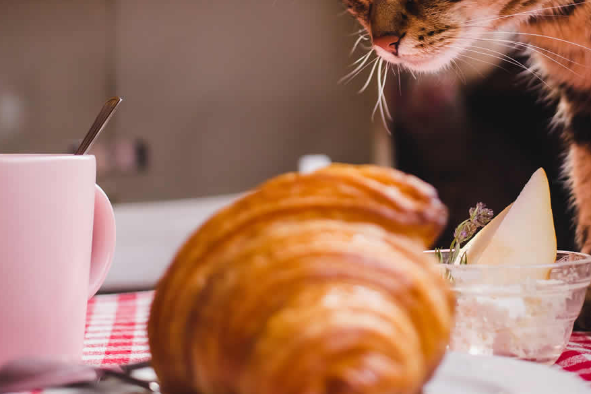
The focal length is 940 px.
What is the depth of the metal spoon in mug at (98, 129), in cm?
56.2
